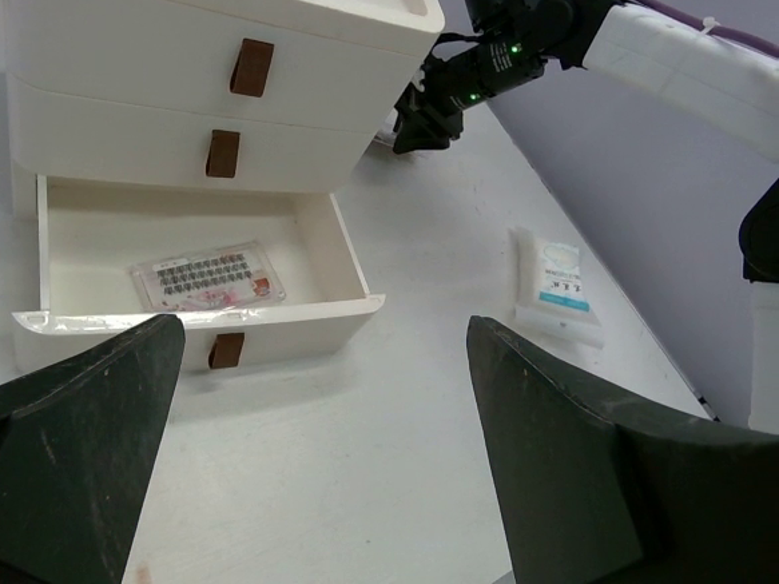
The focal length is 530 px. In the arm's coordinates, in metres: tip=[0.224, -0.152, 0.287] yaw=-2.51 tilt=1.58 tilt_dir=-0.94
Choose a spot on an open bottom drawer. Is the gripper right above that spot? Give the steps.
Open bottom drawer: pixel (325, 310)
Where the gripper would land: (150, 537)
Gap right in the picture ≈ 0.082 m
Gap up in the picture ≈ 0.153 m
Picture right, in the arm's axes = (cos(yaw), sin(yaw)) = (cos(-2.51), sin(-2.51)) = (-0.807, -0.590)
Picture up, in the arm's axes = (-sin(yaw), cos(yaw)) = (0.590, -0.807)
Move = gap right · picture right + gap up · picture up = 0.082 · (-0.807, -0.590) + 0.153 · (0.590, -0.807) = (0.024, -0.172) m
Target = tip + move = (0.224, -0.152) + (0.024, -0.172) = (0.248, -0.324) m
Distance to move = √(0.024² + (-0.172)²) = 0.174 m
Lined up (within 0.02 m)? 0.174 ≥ 0.02, so no
